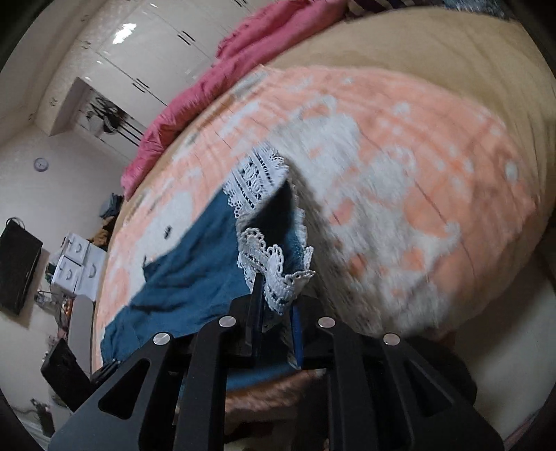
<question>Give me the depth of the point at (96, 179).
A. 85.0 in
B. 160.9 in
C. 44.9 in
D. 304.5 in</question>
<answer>A</answer>
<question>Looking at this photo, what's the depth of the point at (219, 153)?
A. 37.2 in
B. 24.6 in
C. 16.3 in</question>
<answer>C</answer>
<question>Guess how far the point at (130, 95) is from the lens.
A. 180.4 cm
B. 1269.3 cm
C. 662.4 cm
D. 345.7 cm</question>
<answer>A</answer>
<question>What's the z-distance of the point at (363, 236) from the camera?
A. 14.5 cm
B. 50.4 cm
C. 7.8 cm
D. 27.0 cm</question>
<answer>A</answer>
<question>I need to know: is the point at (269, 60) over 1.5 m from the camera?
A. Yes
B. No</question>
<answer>B</answer>
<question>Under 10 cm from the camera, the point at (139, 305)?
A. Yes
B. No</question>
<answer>B</answer>
